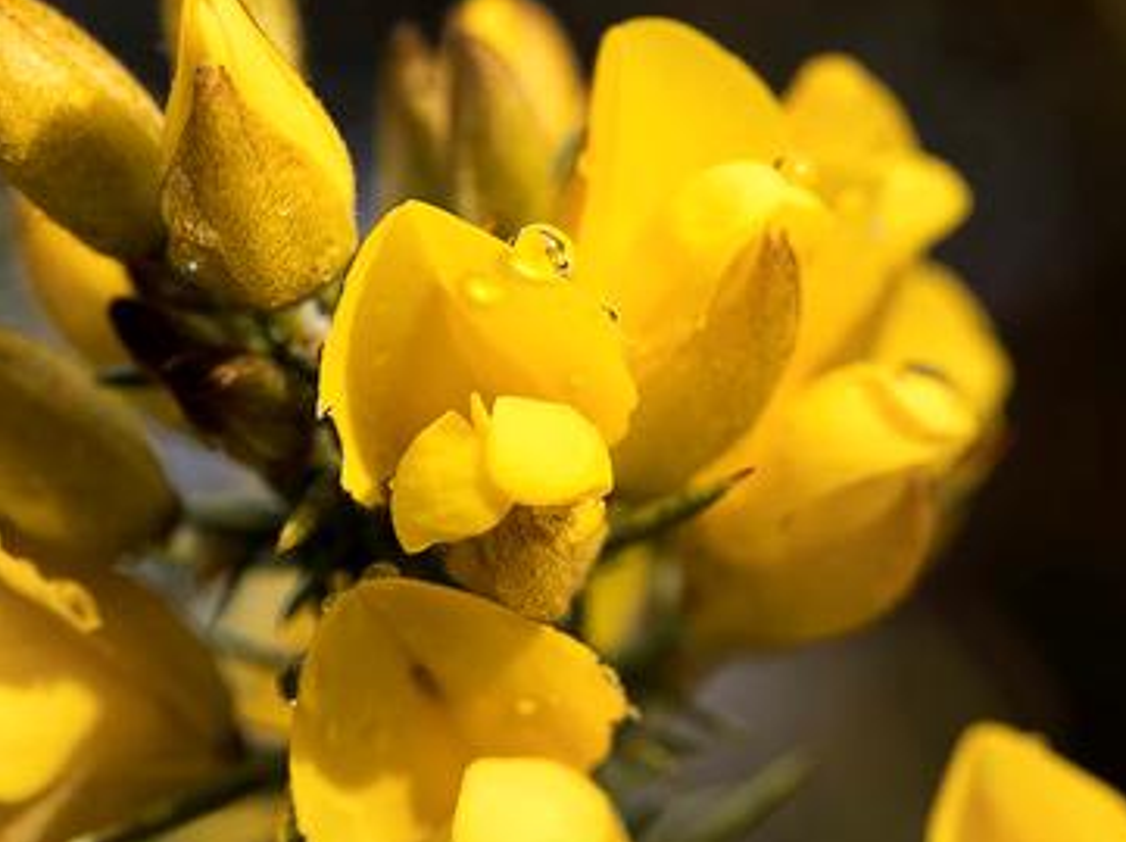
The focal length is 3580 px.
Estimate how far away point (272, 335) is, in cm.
13.2
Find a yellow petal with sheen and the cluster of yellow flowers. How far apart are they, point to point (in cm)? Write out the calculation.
Yellow petal with sheen: at (428, 715), depth: about 13.2 cm
Cluster of yellow flowers: at (441, 469), depth: about 12.5 cm
Gap across the image: about 0.9 cm
Depth gap = 13.2 - 12.5 = 0.7 cm
Total distance = sqrt(gap across the image^2 + depth gap^2) = sqrt(0.9^2 + 0.7^2) = 1.1 cm
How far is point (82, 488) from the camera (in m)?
0.137
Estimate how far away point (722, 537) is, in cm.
14.1
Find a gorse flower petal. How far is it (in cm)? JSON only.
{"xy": [690, 238], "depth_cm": 13.0}
